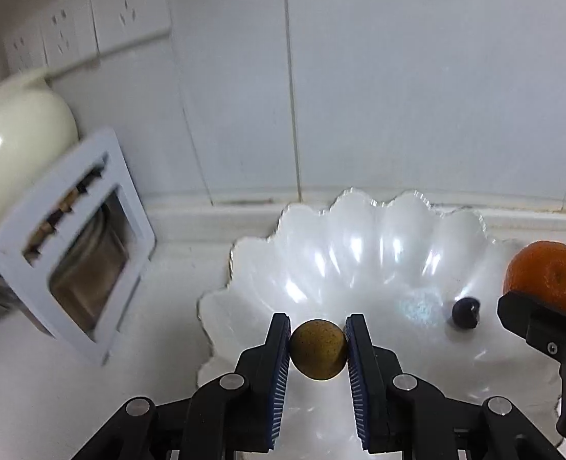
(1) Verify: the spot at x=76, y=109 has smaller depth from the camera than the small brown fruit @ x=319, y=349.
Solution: No
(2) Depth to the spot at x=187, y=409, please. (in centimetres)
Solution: About 6.3 centimetres
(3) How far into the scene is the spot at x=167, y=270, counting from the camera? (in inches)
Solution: About 13.8 inches
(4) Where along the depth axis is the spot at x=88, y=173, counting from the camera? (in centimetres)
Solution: About 26.1 centimetres
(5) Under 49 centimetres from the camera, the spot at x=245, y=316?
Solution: Yes
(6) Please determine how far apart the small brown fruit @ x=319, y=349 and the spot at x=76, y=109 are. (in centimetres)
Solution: About 37.1 centimetres
